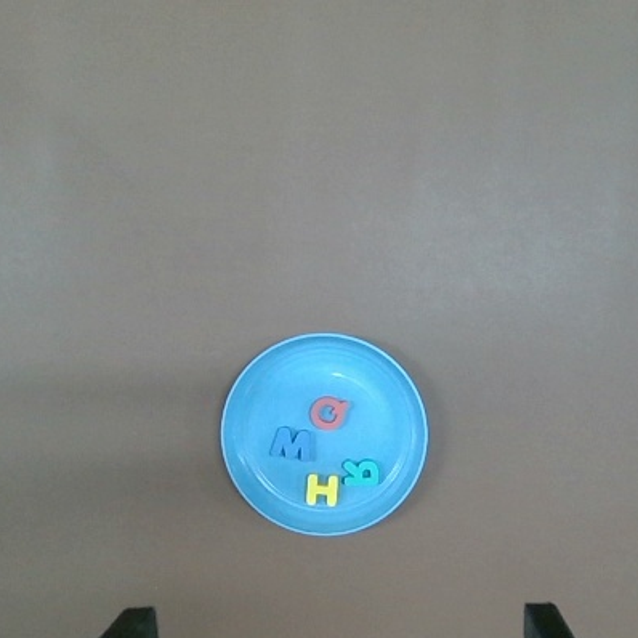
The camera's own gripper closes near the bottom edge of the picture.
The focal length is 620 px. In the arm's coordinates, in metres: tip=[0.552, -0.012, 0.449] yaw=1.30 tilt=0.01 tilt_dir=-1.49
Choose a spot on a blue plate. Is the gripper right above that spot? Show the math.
Blue plate: at (388, 401)
Where the gripper would land: (374, 393)
Error right in the picture ≈ 0.013 m
Error up in the picture ≈ -0.008 m
Picture right, in the arm's axes = (cos(yaw), sin(yaw)) = (cos(1.30), sin(1.30)) = (0.267, 0.964)
Picture up, in the arm's axes = (-sin(yaw), cos(yaw)) = (-0.964, 0.267)
Move = error right × picture right + error up × picture up = 0.013 × (0.267, 0.964) + (-0.008) × (-0.964, 0.267) = (0.011, 0.010) m
Goal = tip + move = (0.552, -0.012) + (0.011, 0.010) = (0.563, -0.002) m
Distance to move = √(0.011² + 0.010²) = 0.015 m
Lined up (within 0.02 m)? 0.015 < 0.02, so yes
